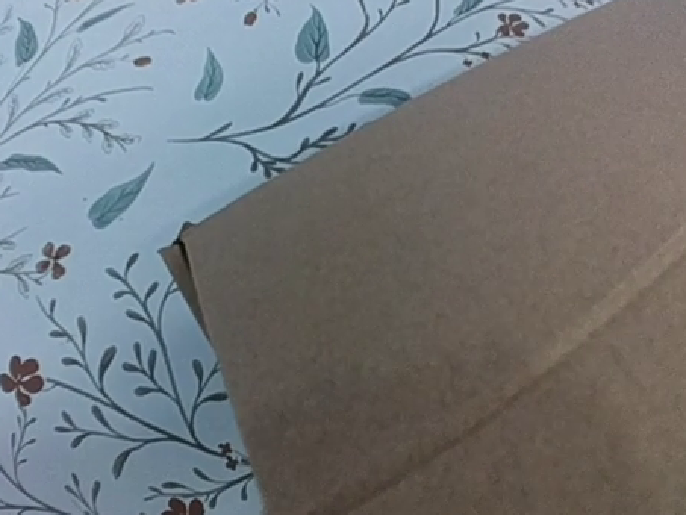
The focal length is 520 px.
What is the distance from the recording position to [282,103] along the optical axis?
19.1 centimetres

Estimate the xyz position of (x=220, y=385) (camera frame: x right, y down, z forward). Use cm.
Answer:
(-4.0, 4.2, 16.2)

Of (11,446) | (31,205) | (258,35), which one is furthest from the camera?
(258,35)

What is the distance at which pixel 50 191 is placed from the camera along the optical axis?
180 millimetres

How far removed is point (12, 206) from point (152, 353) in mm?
88

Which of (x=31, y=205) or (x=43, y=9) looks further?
(x=43, y=9)

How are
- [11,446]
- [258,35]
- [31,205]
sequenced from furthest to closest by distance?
[258,35]
[31,205]
[11,446]

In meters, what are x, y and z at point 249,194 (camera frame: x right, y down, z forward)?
(-0.032, -0.022, 0.175)

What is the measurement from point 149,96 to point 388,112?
3.79 inches

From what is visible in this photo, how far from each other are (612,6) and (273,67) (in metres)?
0.17

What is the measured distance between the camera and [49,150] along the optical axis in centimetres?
18.5

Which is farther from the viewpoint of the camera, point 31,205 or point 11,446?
point 31,205

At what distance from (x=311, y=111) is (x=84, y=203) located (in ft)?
0.31

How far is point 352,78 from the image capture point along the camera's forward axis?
0.640ft

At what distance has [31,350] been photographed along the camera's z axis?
163 millimetres

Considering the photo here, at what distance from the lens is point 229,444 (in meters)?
0.16

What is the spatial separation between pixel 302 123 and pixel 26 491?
0.560 ft

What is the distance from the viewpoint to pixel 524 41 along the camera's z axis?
202mm

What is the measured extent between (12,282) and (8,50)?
0.12m

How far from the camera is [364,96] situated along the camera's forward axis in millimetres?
192

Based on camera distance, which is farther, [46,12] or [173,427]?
[46,12]

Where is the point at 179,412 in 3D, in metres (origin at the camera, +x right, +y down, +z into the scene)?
(-0.054, 0.051, 0.159)

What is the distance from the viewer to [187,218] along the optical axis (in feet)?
0.58
